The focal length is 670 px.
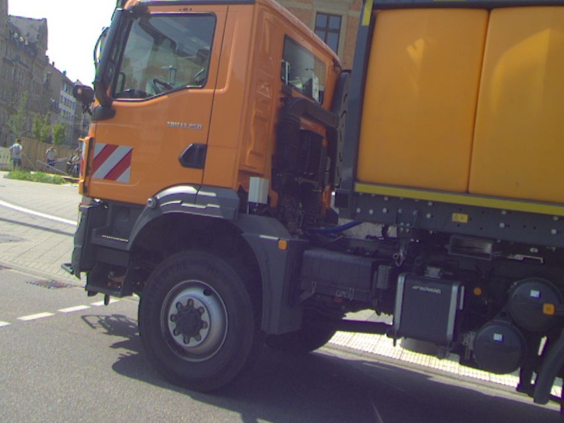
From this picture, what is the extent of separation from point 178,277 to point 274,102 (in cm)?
149

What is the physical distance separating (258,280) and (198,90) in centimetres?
150

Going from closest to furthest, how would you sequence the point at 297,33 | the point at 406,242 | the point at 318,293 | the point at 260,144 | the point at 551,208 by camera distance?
the point at 551,208 < the point at 318,293 < the point at 260,144 < the point at 297,33 < the point at 406,242

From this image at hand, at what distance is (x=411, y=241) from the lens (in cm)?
619

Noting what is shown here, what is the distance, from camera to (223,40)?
16.2 feet

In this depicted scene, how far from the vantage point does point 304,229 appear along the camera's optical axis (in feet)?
17.1

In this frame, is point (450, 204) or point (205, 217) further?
point (205, 217)

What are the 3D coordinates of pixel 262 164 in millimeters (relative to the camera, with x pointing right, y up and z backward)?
(-157, 348, -5083)

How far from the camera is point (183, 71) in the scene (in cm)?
519

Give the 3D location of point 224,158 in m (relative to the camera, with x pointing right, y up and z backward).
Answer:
(-0.43, 0.38, -4.99)

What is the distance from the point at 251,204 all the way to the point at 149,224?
1.00 m

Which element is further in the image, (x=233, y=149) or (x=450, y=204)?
(x=233, y=149)

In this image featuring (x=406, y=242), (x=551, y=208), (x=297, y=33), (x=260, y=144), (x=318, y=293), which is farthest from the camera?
(x=406, y=242)

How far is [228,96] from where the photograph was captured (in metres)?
4.98

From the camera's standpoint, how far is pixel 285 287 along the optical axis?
464 centimetres

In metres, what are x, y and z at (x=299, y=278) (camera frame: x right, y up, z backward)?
(0.11, -0.45, -4.65)

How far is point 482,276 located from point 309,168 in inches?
62.1

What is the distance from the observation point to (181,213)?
5.00m

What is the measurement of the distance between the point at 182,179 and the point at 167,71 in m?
0.85

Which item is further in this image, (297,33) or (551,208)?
(297,33)

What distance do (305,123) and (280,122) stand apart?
20 cm

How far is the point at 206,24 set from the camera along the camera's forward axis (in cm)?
510

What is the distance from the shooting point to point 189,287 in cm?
511
